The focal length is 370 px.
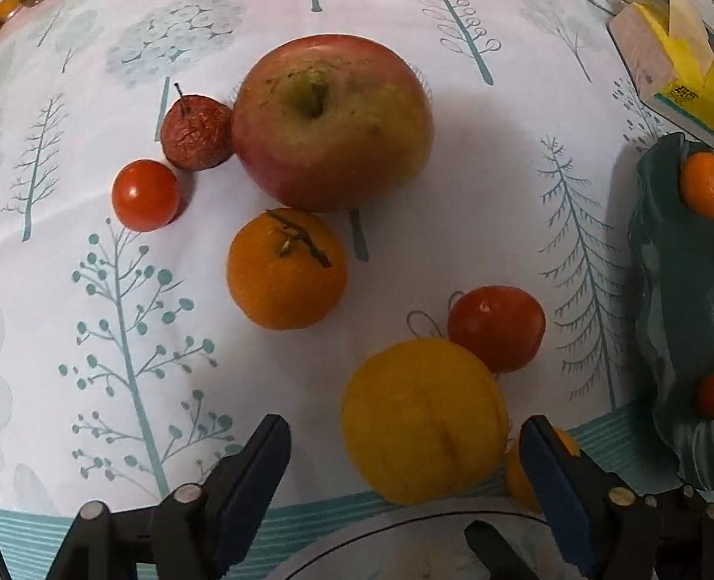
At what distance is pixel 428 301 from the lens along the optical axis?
14.2 cm

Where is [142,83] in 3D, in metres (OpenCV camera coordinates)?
(-0.117, -0.111, 0.147)

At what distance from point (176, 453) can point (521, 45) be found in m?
0.287

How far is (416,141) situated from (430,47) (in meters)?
0.113

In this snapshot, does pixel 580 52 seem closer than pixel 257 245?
No

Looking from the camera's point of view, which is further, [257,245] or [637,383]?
[637,383]

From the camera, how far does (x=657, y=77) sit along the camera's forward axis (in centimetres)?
16.8

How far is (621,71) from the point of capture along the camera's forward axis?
0.196 meters

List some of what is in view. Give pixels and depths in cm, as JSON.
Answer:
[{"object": "small wrinkled red fruit", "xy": [196, 132], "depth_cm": 12.0}, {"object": "plate", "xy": [701, 309], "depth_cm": 15.6}, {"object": "tangerine", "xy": [285, 269], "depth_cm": 10.6}, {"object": "apple", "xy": [333, 121], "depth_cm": 9.4}, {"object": "cherry tomato", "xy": [144, 195], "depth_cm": 11.4}, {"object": "large yellow fruit", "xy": [424, 419], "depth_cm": 8.5}]

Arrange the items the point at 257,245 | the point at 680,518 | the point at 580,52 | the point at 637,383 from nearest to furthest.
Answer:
the point at 680,518 < the point at 257,245 < the point at 637,383 < the point at 580,52

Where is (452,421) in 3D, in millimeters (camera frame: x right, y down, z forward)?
(23, 32, 84)

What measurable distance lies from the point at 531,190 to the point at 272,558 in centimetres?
20.1

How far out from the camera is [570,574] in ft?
0.408

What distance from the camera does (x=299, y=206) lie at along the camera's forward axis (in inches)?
4.51

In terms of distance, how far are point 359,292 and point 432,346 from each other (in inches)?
1.78

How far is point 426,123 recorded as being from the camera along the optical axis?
0.105m

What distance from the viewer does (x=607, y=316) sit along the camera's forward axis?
0.152 metres

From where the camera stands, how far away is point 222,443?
4.85 inches
